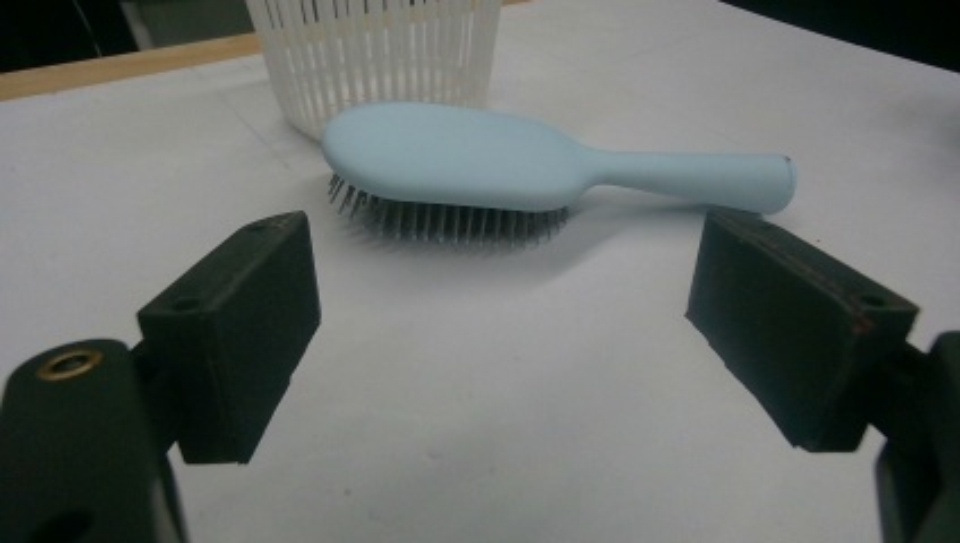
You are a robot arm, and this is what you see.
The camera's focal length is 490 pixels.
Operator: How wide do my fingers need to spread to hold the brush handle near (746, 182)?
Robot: 21 millimetres.
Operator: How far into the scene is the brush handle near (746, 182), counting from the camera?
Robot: 232 millimetres.
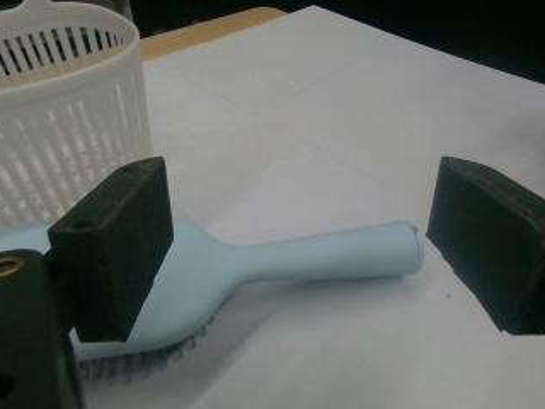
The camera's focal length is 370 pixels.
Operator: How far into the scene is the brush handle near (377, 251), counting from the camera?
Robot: 187 millimetres.
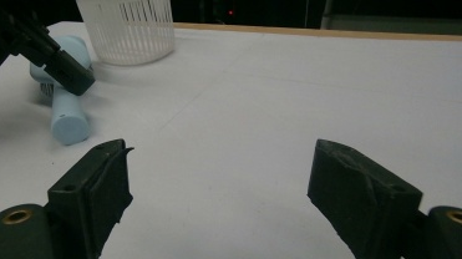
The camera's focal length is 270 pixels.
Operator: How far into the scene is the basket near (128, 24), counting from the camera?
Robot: 338 millimetres.
